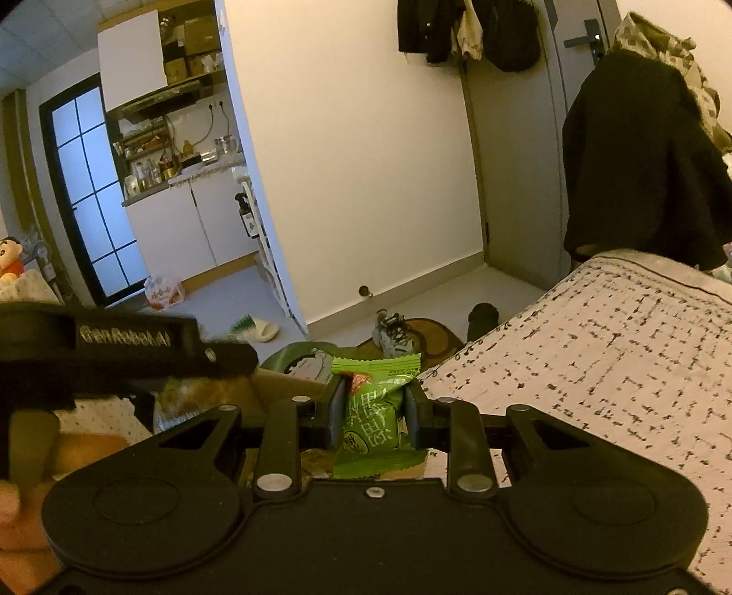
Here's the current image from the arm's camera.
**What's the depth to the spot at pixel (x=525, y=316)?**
Around 396 mm.

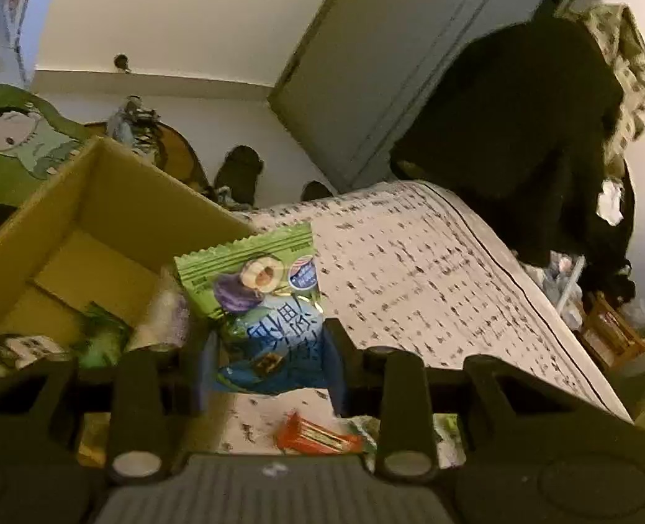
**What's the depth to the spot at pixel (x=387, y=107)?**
Around 1360 mm.

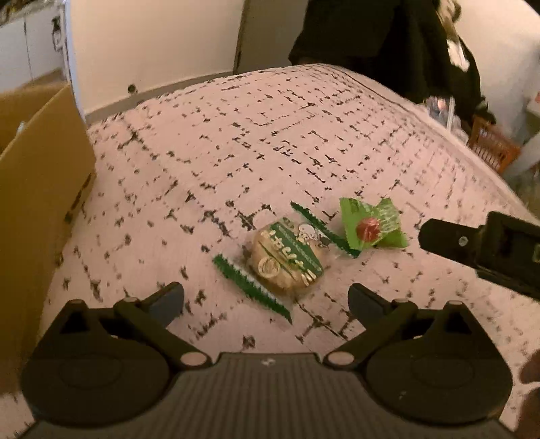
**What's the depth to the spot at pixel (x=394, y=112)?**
Around 336 mm.

